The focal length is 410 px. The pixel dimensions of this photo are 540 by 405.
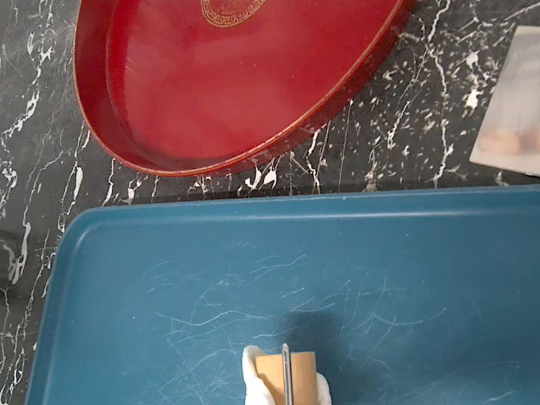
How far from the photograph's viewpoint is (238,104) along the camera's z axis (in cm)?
29.7

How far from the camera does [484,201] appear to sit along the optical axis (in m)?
0.188

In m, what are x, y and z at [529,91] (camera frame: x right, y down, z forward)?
(0.130, -0.051, 0.198)

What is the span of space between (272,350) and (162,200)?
142 mm

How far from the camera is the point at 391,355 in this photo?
190 mm

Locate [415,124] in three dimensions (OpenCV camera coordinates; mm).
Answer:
(82, -40, 226)

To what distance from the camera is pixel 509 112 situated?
20.0 cm

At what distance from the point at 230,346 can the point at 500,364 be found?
14.8cm

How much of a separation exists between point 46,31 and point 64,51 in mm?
49

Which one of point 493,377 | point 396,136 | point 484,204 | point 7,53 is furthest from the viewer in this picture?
point 7,53

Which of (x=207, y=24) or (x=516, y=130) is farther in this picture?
(x=207, y=24)

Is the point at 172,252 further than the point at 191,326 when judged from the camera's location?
Yes

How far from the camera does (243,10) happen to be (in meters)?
0.321

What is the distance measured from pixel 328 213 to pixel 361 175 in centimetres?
2.8

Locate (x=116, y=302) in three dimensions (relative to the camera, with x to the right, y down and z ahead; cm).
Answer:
(-10.8, 6.9, 30.1)

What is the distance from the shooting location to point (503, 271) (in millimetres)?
175

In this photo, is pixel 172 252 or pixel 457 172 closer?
pixel 457 172

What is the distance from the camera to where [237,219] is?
0.267 metres

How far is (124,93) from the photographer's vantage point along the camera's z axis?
372 mm

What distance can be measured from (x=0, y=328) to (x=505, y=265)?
403 mm

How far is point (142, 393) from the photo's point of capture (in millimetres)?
264

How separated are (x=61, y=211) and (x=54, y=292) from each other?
7.1 centimetres

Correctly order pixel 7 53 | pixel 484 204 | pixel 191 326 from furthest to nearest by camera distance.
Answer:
1. pixel 7 53
2. pixel 191 326
3. pixel 484 204
